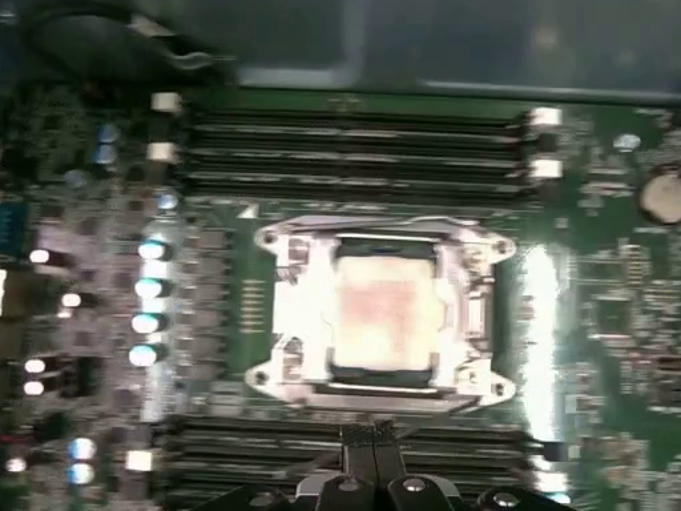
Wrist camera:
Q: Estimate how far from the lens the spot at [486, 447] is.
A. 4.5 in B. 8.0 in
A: B
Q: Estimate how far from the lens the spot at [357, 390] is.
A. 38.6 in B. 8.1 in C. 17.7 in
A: B
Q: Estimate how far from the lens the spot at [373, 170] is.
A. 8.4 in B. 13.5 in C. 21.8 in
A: A
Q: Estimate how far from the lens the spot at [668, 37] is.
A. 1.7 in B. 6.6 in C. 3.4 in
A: B
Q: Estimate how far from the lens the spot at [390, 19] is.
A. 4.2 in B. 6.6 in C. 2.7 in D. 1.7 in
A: B
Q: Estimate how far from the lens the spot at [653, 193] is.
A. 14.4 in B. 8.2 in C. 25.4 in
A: B
